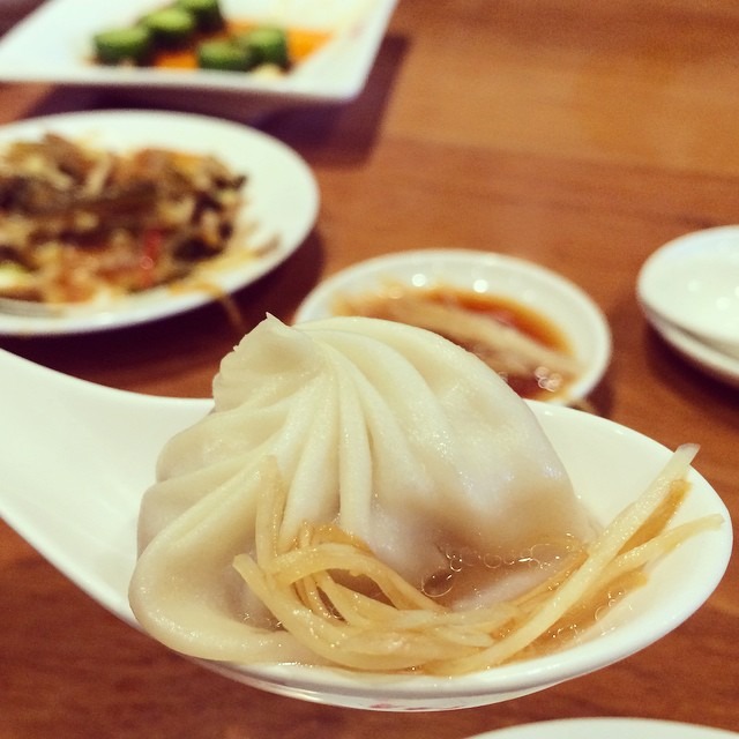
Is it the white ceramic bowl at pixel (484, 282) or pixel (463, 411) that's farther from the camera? The white ceramic bowl at pixel (484, 282).
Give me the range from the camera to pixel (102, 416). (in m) 0.294 metres.
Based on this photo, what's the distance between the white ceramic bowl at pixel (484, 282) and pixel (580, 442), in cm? 12.8 centimetres.
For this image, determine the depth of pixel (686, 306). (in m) 0.376 metres.
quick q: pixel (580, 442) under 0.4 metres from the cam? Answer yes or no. Yes.
